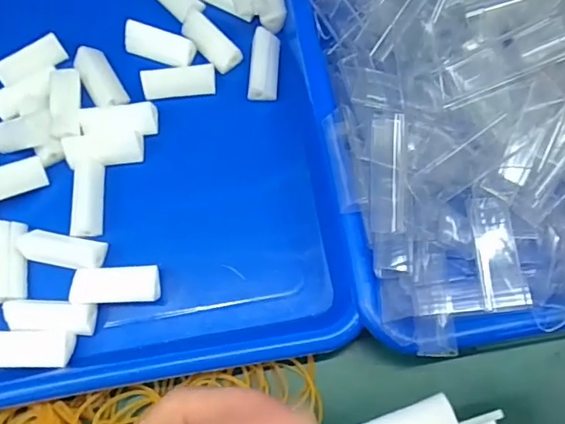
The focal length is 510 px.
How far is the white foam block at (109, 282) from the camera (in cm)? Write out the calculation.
Endpoints: (70, 286), (160, 283)
True size: about 4.9 cm
Apparent size = sqrt((160 - 70)^2 + (286 - 283)^2) = 90 px
Depth = focal length * true size / apparent size = 510 * 4.9 / 90 = 27.8 cm
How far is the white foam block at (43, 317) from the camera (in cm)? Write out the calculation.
Endpoints: (2, 311), (96, 319)
True size: about 5.1 cm
Apparent size = sqrt((96 - 2)^2 + (319 - 311)^2) = 94 px
Depth = focal length * true size / apparent size = 510 * 5.1 / 94 = 27.7 cm
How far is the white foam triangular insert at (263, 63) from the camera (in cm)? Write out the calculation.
Endpoints: (264, 28), (260, 100)
True size: about 4.7 cm
Apparent size = sqrt((264 - 260)^2 + (100 - 28)^2) = 72 px
Depth = focal length * true size / apparent size = 510 * 4.7 / 72 = 33.3 cm
